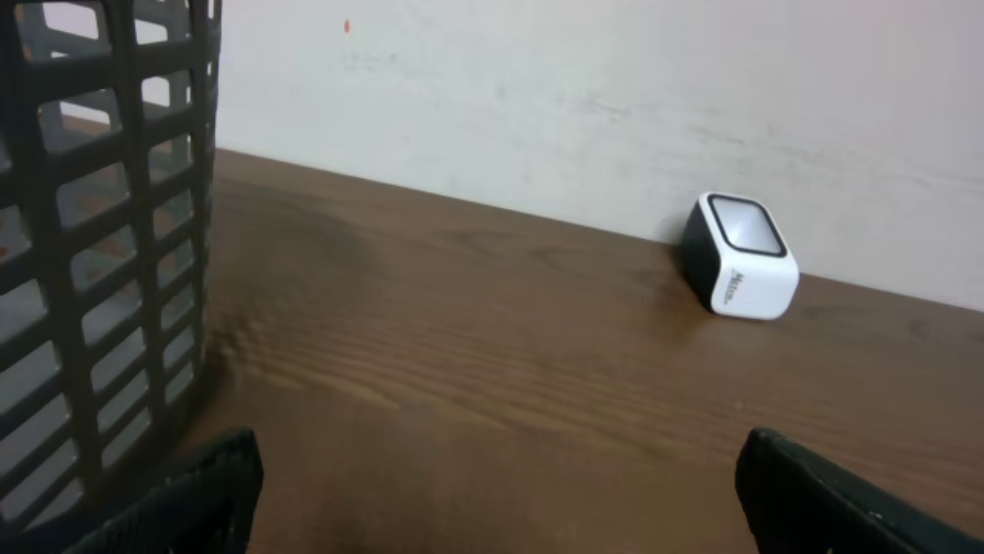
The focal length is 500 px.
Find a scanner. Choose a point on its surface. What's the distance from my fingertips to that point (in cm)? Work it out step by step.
Where the fingertips would meet: pixel (490, 454), depth ≈ 9.5 cm
Scanner: pixel (741, 256), depth ≈ 48.1 cm
Forward = object depth − fingertip depth = 48.1 − 9.5 = 38.6 cm
Right of the fingertips ≈ 23.9 cm
Down from the fingertips ≈ -5.4 cm
Straight-line distance = √(forward² + right² + down²) = √(38.6² + 23.9² + (-5.4)²) = 45.7 cm
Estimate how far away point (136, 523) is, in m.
0.07
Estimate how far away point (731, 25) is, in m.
0.52
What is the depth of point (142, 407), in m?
0.23
